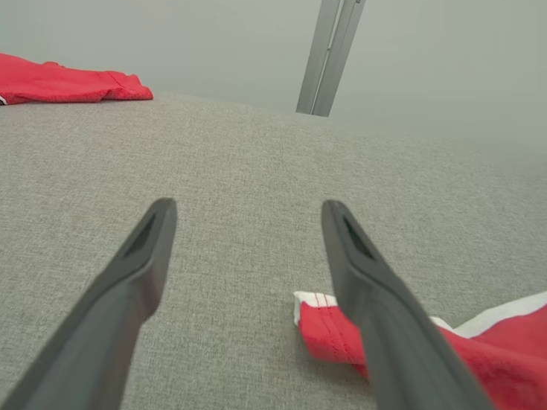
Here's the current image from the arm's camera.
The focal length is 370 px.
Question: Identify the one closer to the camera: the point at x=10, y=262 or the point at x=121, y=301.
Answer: The point at x=121, y=301

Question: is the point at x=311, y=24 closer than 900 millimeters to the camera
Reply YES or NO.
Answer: YES

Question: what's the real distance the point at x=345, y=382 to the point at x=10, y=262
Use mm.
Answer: 198 millimeters

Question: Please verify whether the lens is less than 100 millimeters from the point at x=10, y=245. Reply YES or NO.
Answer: NO

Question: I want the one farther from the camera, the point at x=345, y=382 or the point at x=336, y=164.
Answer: The point at x=336, y=164

